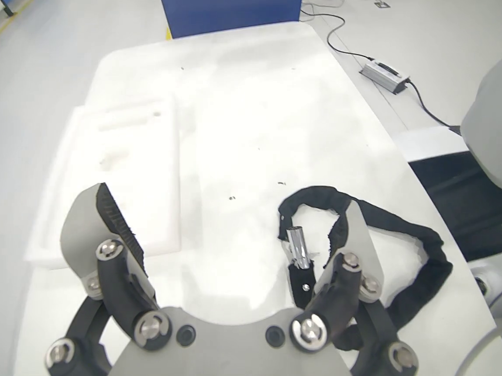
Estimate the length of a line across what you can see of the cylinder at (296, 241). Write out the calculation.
Real size ≈ 5.0 cm
Edge pixels: (292, 227), (304, 269)
Size in pixels = sqrt((304 - 292)^2 + (269 - 227)^2) = 44 px
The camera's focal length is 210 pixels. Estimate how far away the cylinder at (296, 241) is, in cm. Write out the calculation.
Distance = focal length * real size / size in pixels = 210 * 5.0 / 44 = 23.9 cm
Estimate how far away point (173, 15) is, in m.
0.59
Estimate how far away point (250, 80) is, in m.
0.47
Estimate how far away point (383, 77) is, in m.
1.25
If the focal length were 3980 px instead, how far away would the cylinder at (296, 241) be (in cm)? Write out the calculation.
Distance = focal length * real size / size in pixels = 3980 * 5.0 / 44 = 452.3 cm
